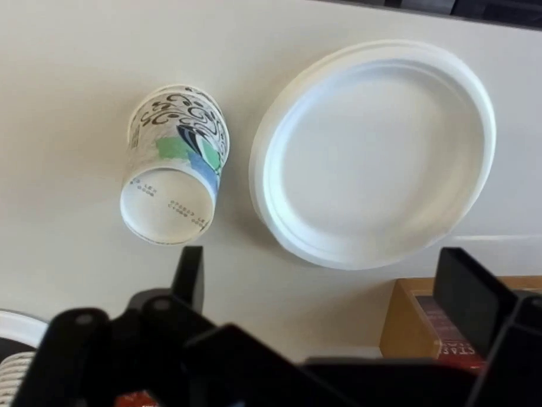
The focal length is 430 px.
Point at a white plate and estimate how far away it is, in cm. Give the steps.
Position in the image: (376, 154)
Edge pixels: (259, 216), (487, 91)
Size in pixels = sqrt((487 - 259)^2 + (216 - 91)^2) = 260 px
Actual size: about 22.5 cm
Depth = focal length * actual size / size in pixels = 430 * 22.5 / 260 = 37.2 cm
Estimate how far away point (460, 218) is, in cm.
42.9
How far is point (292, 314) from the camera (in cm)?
51.3
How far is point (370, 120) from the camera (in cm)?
39.2
